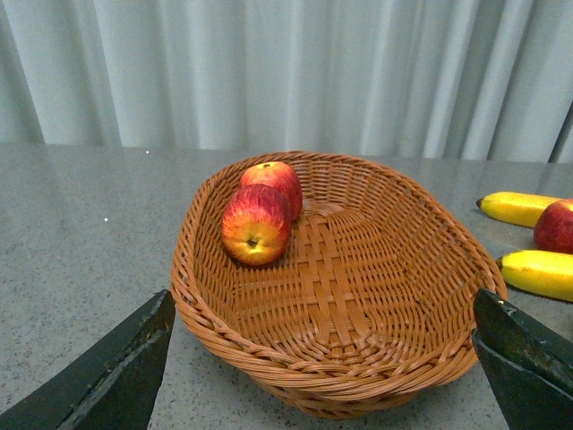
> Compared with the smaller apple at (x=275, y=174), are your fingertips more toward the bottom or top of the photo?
The fingertips are closer to the bottom edge than the smaller apple at (x=275, y=174).
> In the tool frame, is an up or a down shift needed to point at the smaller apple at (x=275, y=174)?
To aim directly at the smaller apple at (x=275, y=174), the end effector must shift, in its own frame, down.
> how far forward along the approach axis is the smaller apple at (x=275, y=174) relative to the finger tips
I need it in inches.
Roughly 10.7 inches.
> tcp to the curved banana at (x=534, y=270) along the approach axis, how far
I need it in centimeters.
About 18.1 centimeters.
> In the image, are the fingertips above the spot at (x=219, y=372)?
Yes.
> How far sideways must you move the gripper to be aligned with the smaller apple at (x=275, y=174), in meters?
Approximately 0.020 meters left.
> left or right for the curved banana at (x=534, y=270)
Confirmed: right.
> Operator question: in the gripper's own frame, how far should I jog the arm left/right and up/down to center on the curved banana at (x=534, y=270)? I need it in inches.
It's 8.6 inches right and 5.3 inches down in the gripper's frame.
